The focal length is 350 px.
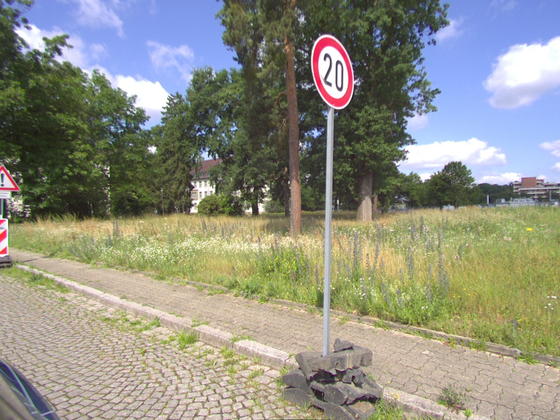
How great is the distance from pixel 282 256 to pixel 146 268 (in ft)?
11.6

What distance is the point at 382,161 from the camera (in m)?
28.4

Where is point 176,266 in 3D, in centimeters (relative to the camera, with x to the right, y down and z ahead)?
(-247, 132, 853)

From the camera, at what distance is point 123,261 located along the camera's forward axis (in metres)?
9.21

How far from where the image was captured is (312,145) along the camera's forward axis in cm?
3034

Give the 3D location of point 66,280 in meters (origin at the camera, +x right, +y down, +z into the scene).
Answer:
(-4.94, 1.59, 8.36)

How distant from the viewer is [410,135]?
96.2 feet

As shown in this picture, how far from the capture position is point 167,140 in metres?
67.3

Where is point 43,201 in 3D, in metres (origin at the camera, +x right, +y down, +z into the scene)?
(-17.39, -0.59, 26.56)

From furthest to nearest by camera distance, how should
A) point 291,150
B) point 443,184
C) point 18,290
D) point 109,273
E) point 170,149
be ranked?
point 443,184, point 170,149, point 291,150, point 109,273, point 18,290

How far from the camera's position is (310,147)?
3070cm

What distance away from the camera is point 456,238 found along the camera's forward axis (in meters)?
9.88

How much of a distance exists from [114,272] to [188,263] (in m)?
2.26

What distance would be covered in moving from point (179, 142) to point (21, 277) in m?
54.6

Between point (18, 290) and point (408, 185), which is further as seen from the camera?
point (408, 185)

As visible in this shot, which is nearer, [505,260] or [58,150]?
[505,260]

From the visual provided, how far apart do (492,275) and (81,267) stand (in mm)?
10354

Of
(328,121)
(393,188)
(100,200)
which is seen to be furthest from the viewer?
(100,200)

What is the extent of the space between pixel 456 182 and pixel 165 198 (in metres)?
60.0

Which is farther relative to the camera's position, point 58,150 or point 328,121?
point 58,150

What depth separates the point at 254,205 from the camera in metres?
56.0

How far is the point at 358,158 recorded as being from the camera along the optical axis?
26329 millimetres

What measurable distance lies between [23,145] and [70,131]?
3.37 metres
